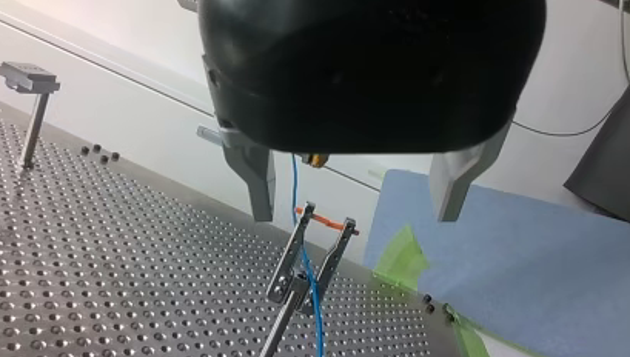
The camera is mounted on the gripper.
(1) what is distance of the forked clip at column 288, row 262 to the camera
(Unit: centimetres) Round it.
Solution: 27
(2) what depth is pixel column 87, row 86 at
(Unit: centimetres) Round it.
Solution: 115
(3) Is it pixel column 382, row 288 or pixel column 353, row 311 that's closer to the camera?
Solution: pixel column 353, row 311
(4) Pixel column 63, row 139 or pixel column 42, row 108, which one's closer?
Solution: pixel column 42, row 108
